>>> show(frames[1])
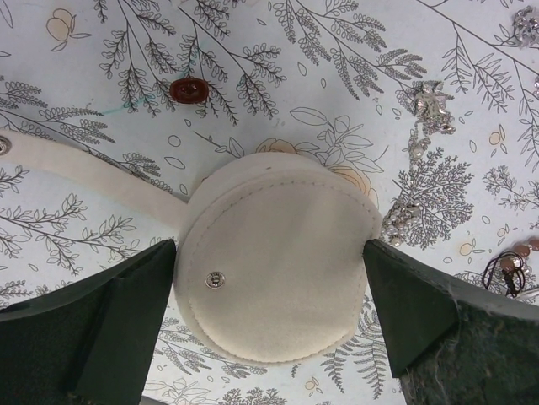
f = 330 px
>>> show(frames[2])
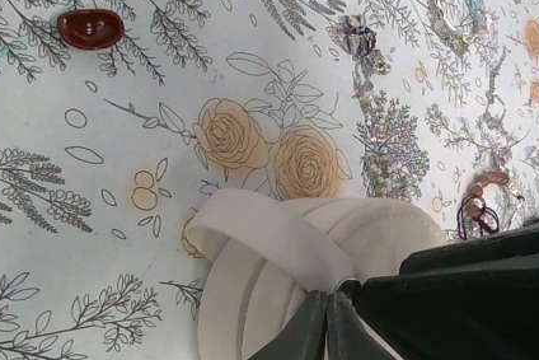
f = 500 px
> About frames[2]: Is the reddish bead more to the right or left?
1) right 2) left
2) left
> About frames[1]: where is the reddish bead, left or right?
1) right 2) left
2) left
